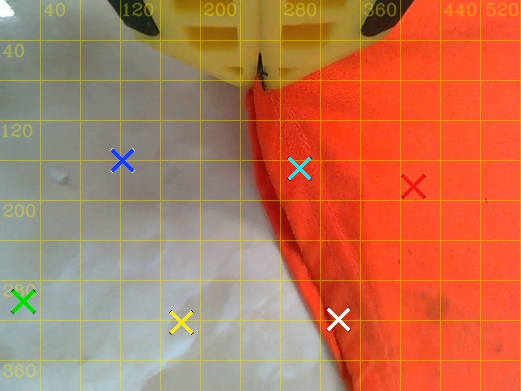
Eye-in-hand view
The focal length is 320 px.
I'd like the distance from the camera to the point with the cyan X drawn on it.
119mm

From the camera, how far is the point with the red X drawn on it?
142mm

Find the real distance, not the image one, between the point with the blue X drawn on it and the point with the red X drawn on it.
120mm

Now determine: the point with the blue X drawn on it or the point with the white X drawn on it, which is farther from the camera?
The point with the white X drawn on it

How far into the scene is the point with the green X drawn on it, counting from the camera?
96mm

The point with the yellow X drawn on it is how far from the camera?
112mm

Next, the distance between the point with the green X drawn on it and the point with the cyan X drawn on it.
99mm

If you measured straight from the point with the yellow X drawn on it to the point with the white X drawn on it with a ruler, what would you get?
62mm

